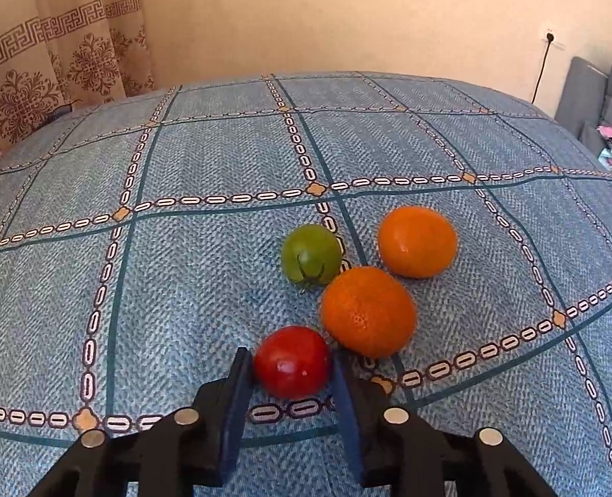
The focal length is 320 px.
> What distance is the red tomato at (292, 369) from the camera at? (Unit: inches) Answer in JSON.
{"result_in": 4.1}
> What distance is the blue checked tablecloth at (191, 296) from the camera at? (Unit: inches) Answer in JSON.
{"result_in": 5.6}
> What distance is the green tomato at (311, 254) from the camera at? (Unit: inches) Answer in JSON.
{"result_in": 5.4}
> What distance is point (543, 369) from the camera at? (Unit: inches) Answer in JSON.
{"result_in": 4.8}
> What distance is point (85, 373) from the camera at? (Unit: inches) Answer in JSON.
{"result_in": 4.3}
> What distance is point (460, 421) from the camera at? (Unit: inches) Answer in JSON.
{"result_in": 4.2}
